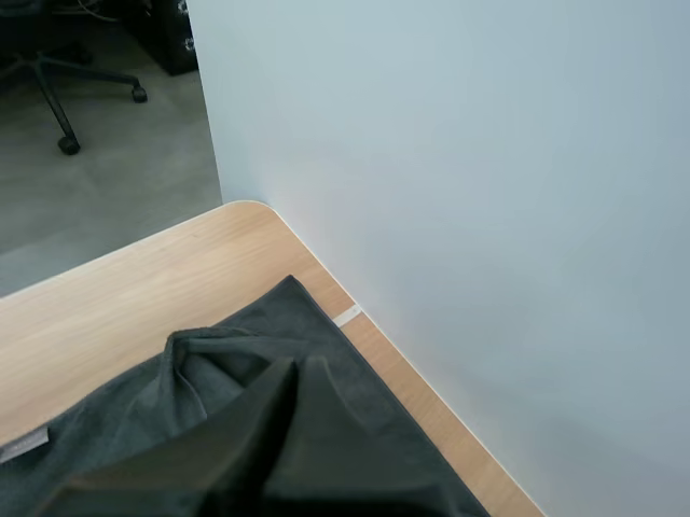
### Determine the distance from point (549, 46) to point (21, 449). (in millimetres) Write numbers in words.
Four hundred sixty-five millimetres

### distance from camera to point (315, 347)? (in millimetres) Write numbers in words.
Four hundred thirty-nine millimetres

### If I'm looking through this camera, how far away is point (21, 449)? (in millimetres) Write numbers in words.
Three hundred forty-three millimetres

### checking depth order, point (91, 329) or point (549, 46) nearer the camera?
Point (549, 46)

